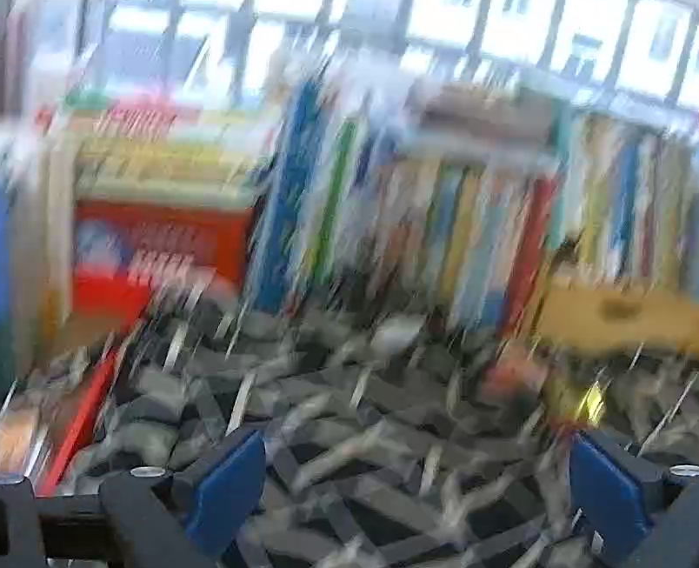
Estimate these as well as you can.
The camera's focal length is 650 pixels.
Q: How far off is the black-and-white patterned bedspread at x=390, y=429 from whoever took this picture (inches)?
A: 25.5 inches
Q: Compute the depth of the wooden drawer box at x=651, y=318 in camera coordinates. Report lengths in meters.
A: 0.841 meters
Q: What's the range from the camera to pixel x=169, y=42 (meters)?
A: 0.977 meters
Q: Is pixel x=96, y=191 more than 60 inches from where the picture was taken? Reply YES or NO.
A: NO
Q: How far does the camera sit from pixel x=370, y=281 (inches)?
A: 32.9 inches
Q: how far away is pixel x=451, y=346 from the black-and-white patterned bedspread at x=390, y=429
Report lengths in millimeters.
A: 181 millimeters
